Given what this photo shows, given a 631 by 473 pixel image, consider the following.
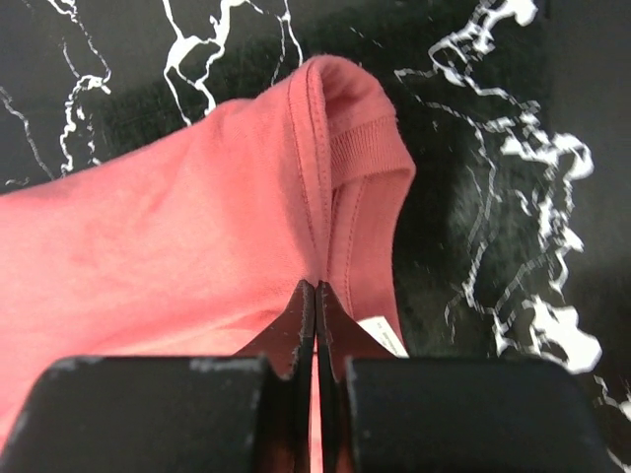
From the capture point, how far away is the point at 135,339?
0.187 metres

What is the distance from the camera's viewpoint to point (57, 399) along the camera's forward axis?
0.032m

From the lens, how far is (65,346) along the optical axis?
198 millimetres

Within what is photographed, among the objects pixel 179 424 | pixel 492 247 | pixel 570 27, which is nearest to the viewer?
pixel 179 424

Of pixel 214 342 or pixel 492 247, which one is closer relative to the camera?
pixel 492 247

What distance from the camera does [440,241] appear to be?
15.6 centimetres

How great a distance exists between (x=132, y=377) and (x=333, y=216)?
4.46 inches

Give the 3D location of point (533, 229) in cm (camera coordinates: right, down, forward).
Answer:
(8.2, -0.4, 14.7)

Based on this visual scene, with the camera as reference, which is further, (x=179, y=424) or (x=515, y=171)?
(x=515, y=171)

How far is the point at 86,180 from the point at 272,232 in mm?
90

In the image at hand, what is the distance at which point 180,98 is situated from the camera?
156 millimetres

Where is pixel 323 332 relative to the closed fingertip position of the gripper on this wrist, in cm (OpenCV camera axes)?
(0.3, 0.3, -5.5)

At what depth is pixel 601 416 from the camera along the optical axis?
16.6 centimetres

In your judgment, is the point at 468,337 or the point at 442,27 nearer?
the point at 442,27

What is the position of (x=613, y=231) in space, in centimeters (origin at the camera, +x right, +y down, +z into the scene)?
(10.9, -0.4, 14.2)

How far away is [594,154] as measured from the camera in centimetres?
13.5

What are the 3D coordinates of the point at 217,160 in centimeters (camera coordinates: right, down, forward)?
(-3.9, -3.1, 14.7)

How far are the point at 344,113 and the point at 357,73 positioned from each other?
1.4cm

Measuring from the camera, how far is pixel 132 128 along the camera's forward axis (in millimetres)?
164

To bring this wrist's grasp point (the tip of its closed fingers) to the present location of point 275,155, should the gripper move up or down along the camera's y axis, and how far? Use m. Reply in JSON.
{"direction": "up", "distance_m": 0.050}

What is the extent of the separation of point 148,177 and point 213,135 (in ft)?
0.117

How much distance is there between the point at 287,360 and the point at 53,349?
18.5cm

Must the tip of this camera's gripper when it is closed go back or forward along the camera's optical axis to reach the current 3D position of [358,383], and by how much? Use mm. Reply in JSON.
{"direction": "back", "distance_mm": 116}

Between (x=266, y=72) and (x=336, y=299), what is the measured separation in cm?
9.0

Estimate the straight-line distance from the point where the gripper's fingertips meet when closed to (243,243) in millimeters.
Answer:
35

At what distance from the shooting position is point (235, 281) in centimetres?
16.2

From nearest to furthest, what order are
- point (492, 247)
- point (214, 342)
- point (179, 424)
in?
point (179, 424)
point (492, 247)
point (214, 342)
